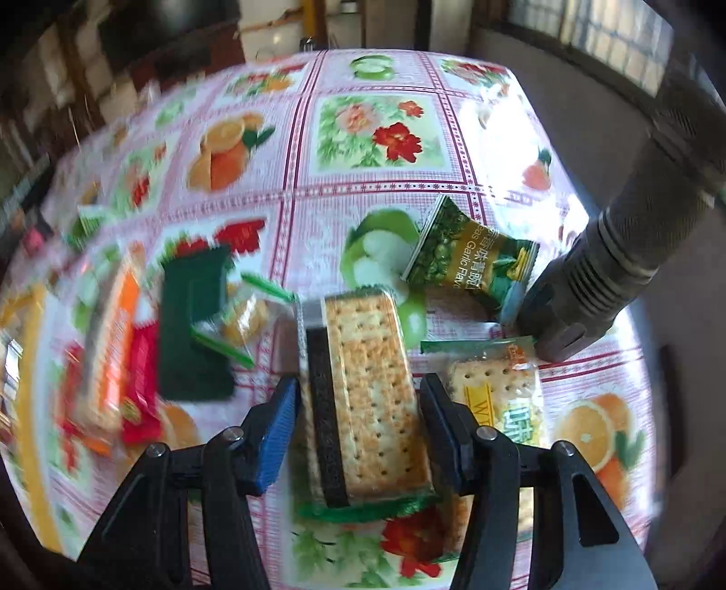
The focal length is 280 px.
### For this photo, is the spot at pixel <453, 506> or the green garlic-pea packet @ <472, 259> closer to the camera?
The spot at pixel <453, 506> is nearer the lens.

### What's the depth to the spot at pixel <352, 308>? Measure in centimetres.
12.1 centimetres.

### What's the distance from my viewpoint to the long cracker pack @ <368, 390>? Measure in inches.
It's roughly 4.1 inches from the lens.

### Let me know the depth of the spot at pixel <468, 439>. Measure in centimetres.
Roughly 7.2 centimetres from the viewpoint.

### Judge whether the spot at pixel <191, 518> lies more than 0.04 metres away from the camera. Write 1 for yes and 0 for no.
1

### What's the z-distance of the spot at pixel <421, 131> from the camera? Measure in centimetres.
The camera is 17.4 centimetres from the spot at pixel <421, 131>.

